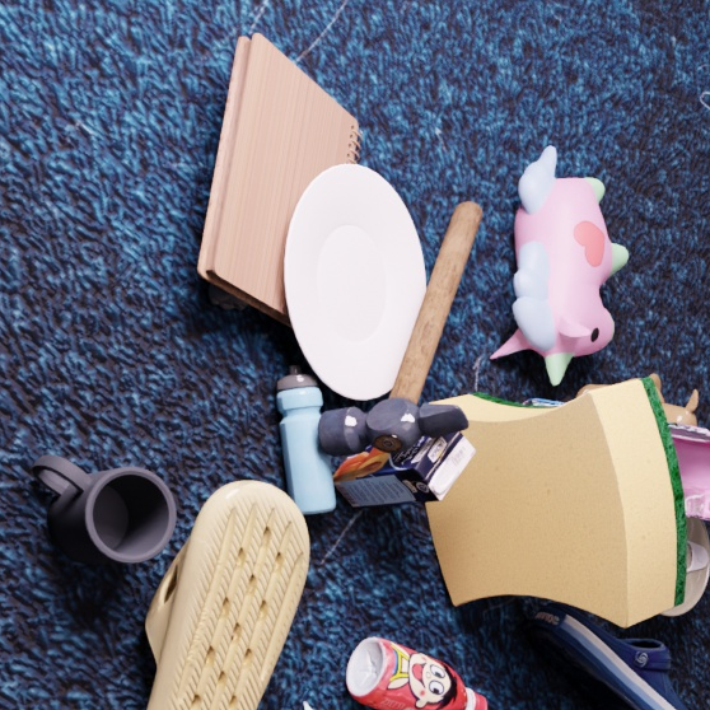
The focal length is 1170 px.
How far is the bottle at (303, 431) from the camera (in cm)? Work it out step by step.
Edge pixels: (294, 366), (314, 514)
Actual size: about 13.0 cm
Apparent size = sqrt((314 - 294)^2 + (514 - 366)^2) = 149 px
Depth = focal length * actual size / apparent size = 1170 * 13.0 / 149 = 102.1 cm
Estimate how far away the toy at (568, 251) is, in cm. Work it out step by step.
Edge pixels: (583, 177), (551, 385)
Actual size: about 21.2 cm
Apparent size = sqrt((583 - 551)^2 + (385 - 177)^2) = 210 px
Depth = focal length * actual size / apparent size = 1170 * 21.2 / 210 = 118.1 cm
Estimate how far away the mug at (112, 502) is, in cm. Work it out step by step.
Edge pixels: (48, 508), (176, 508)
Actual size: about 9.6 cm
Apparent size = 176 - 48 = 128 px
Depth = focal length * actual size / apparent size = 1170 * 9.6 / 128 = 87.8 cm
